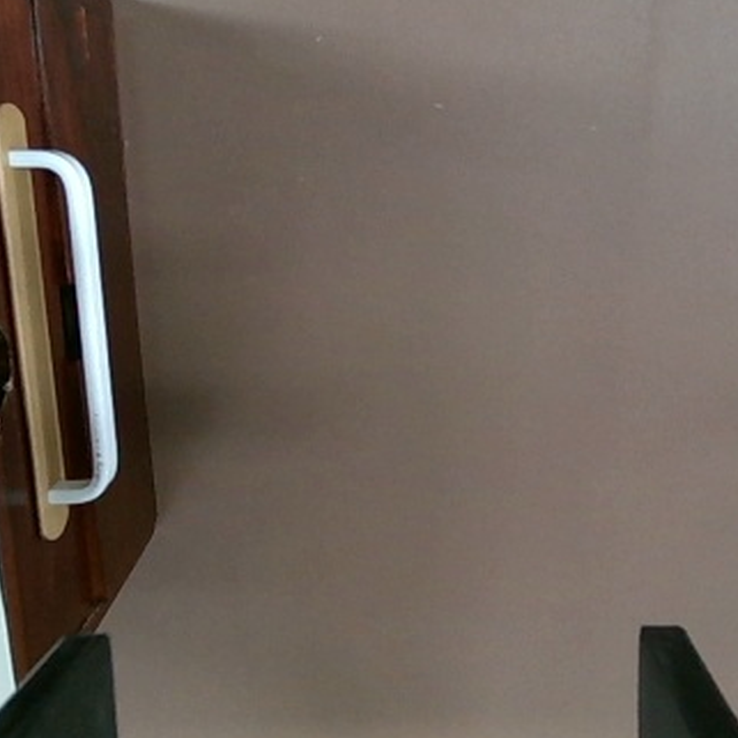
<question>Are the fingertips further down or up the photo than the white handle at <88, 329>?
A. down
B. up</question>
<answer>A</answer>
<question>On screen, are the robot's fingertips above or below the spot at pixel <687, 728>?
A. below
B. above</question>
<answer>B</answer>
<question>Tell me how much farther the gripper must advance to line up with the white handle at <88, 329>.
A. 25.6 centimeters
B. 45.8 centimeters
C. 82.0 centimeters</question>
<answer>A</answer>
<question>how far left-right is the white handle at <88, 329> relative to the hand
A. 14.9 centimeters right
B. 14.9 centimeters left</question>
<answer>B</answer>
